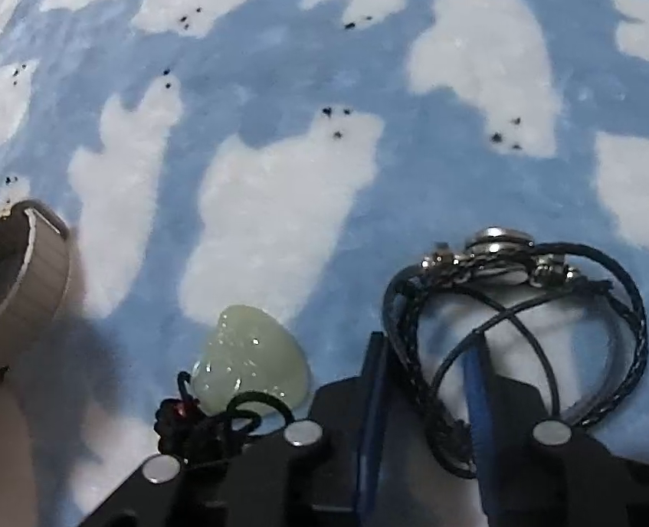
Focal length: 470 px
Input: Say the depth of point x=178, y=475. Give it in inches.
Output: Looks like 2.9 inches.
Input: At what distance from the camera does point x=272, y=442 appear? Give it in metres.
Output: That's 0.080 metres.
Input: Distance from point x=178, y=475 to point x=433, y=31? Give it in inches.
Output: Around 6.1 inches.
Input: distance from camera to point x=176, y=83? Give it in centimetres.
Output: About 16.5 centimetres.
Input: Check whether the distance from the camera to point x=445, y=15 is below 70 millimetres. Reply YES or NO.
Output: NO
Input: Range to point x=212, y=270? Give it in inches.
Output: It's 5.5 inches away.
